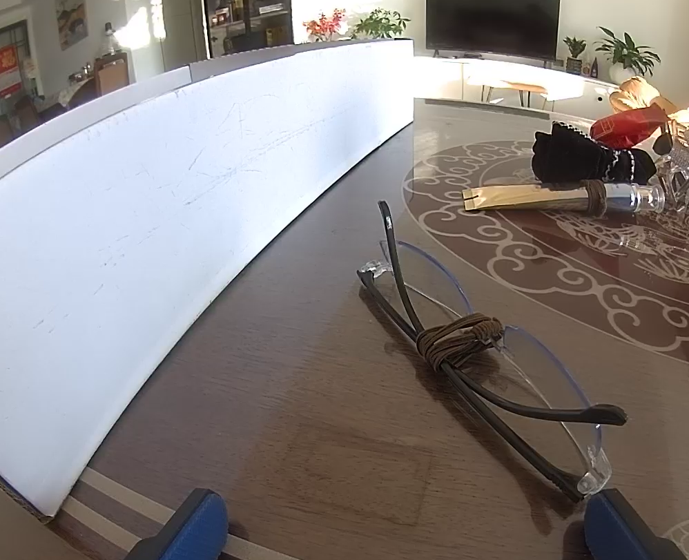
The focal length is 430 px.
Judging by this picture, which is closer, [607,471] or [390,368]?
[607,471]

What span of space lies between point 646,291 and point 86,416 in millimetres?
257

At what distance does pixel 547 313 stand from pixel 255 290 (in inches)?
5.33

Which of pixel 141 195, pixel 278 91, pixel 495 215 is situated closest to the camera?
pixel 141 195

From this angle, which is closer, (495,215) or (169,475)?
(169,475)

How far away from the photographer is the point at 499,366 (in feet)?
0.483

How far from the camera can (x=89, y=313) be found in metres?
0.129

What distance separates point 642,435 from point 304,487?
11.5cm

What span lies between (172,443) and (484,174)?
280mm

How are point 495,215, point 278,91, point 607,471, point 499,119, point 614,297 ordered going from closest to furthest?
point 607,471, point 614,297, point 278,91, point 495,215, point 499,119

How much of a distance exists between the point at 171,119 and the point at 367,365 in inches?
4.89

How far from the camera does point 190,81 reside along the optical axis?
1.711 feet

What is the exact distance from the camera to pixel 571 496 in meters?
0.099

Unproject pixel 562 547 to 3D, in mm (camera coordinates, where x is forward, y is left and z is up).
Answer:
(87, -59, -71)

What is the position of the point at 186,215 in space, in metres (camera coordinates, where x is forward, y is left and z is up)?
(0.172, 0.067, 0.029)

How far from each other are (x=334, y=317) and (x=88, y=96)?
4645 mm

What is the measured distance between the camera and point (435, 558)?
92 millimetres

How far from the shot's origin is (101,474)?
0.407 feet

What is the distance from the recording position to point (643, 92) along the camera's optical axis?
66.02 inches

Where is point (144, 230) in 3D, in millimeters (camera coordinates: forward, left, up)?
(150, 76, 22)

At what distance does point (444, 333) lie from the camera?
14.8 cm

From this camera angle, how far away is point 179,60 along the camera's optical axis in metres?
3.895

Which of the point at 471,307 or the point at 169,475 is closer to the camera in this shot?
the point at 169,475
